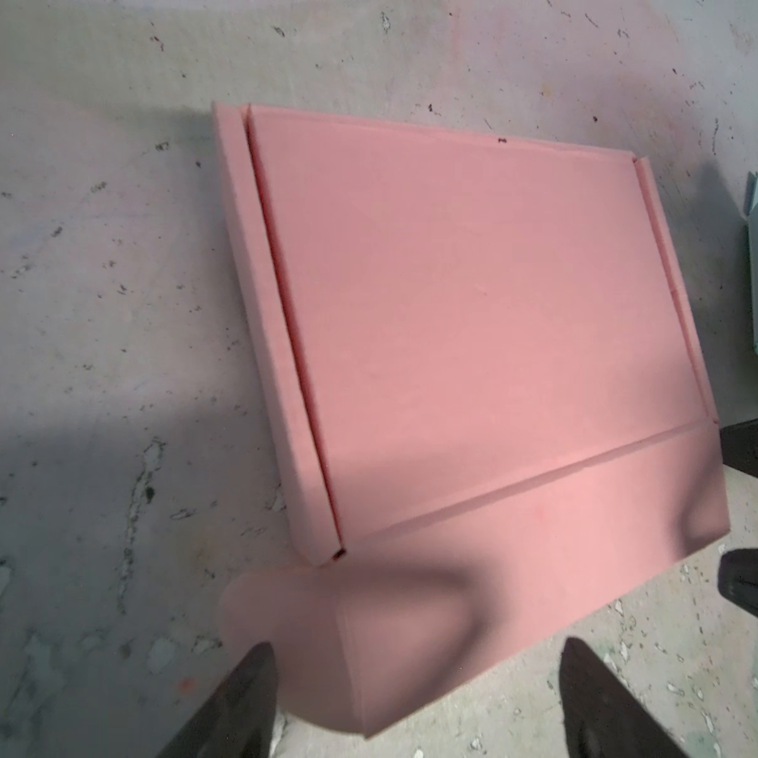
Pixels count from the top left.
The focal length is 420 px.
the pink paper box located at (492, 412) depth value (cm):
12
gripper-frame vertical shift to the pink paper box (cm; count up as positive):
3
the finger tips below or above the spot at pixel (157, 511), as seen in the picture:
below
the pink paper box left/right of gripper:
right
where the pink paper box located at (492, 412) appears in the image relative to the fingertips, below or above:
above
